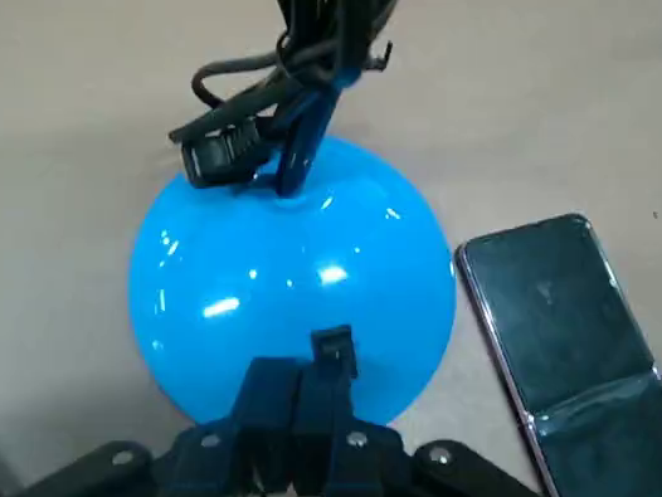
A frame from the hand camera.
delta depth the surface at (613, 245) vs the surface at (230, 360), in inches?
Approximately 2.2 inches
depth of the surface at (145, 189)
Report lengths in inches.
Approximately 8.4 inches
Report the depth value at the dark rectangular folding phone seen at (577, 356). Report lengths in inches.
Approximately 8.7 inches
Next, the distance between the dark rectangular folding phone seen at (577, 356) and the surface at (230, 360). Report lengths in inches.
Approximately 6.1 inches
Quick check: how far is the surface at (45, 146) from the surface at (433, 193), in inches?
Approximately 7.1 inches
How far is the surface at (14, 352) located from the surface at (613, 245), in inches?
Approximately 11.0 inches
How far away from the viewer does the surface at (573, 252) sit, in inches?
Approximately 9.4 inches
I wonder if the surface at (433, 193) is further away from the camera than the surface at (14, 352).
Yes
